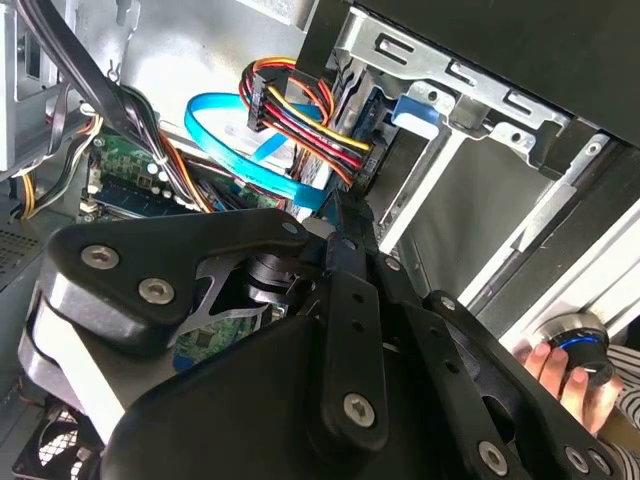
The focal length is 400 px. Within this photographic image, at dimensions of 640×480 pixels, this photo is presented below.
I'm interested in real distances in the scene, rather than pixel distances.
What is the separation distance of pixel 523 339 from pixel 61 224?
1.524 feet

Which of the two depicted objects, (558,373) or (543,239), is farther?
(558,373)

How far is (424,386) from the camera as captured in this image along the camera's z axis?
0.262 feet

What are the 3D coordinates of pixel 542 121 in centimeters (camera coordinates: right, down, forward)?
(7.5, -3.9, 13.1)

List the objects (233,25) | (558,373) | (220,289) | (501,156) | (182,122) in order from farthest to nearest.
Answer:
1. (558,373)
2. (182,122)
3. (233,25)
4. (501,156)
5. (220,289)

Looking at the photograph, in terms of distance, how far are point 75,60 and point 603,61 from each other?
0.193 meters

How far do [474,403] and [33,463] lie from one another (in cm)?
36.6

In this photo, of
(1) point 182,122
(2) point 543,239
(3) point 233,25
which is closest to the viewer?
(2) point 543,239

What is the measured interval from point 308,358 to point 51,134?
229 mm

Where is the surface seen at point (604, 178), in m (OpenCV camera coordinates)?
(0.100, -0.021, 0.137)

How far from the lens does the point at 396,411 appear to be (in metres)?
0.075

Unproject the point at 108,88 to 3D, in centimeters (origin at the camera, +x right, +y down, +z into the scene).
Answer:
(-9.5, -6.8, 17.7)

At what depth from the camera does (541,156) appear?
0.141 m

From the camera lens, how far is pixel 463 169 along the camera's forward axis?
0.260 metres

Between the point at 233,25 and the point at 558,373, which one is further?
the point at 558,373

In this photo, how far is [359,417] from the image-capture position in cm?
6.2

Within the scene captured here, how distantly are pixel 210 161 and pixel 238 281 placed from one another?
177 mm

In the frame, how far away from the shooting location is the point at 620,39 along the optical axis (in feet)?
0.368

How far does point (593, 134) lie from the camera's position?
0.132 meters

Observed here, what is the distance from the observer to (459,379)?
0.081 m

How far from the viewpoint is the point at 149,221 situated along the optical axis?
87mm

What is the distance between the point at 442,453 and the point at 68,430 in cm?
37.0

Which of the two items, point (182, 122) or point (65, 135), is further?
point (182, 122)
